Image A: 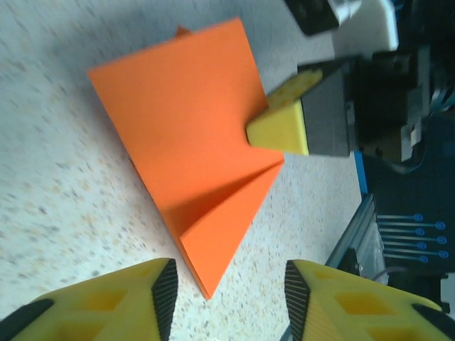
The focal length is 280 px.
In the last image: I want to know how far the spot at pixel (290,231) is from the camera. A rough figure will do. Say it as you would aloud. Thirty-five centimetres.
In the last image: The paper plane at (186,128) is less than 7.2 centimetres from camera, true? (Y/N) N.
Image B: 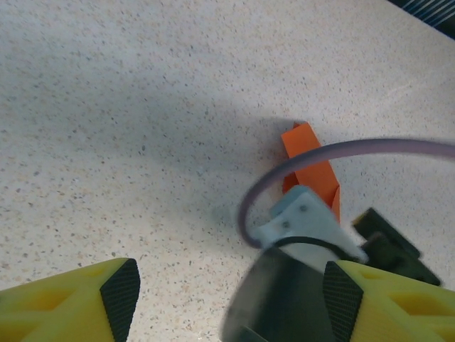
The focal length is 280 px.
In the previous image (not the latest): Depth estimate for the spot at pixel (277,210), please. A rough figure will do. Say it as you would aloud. Thirty-three centimetres.
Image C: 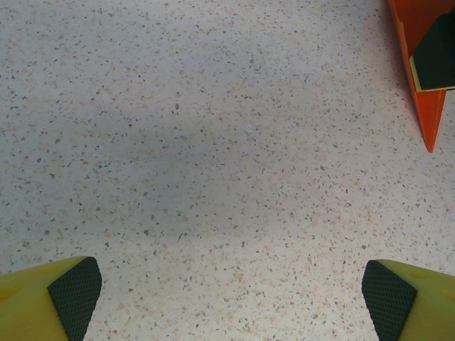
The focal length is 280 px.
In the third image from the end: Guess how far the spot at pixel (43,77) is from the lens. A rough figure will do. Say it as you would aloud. Fifteen centimetres.
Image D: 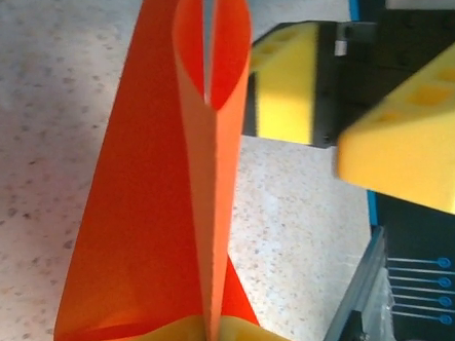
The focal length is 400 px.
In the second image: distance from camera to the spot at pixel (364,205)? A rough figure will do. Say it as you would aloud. Forty centimetres.
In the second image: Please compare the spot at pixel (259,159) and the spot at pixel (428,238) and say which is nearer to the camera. The spot at pixel (259,159).
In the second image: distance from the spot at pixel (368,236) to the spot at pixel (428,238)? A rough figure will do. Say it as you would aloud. Thirty centimetres.
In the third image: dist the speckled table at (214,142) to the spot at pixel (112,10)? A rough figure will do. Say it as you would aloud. Fifteen centimetres.
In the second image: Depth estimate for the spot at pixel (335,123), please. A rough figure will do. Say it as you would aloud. Forty-one centimetres.
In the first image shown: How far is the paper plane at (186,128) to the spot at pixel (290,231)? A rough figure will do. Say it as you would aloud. Twenty-four centimetres.
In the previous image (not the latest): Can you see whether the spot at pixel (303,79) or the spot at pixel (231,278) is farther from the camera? The spot at pixel (303,79).
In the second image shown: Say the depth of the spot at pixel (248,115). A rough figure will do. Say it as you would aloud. Thirty-five centimetres.
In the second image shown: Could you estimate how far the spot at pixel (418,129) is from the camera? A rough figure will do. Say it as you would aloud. Fifty centimetres.
